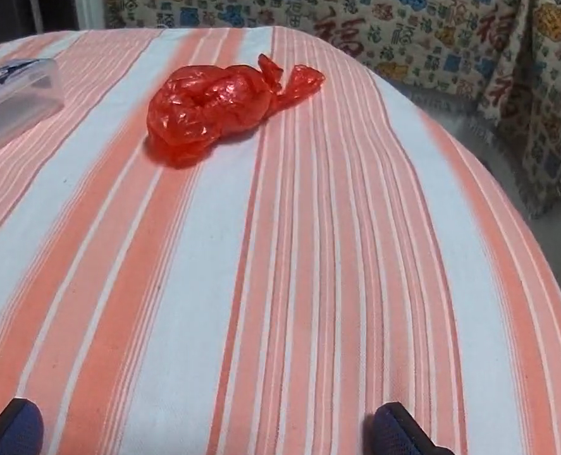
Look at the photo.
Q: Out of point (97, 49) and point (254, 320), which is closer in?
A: Between point (97, 49) and point (254, 320), the one closer to the camera is point (254, 320).
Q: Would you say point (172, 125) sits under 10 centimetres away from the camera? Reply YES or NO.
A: NO
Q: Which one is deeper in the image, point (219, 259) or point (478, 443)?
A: Of point (478, 443) and point (219, 259), the one with the larger depth is point (219, 259).
